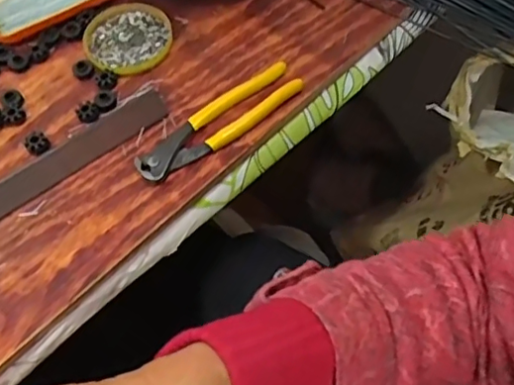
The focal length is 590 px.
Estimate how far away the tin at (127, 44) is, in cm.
58.5
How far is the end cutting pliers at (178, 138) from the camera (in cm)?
52.8
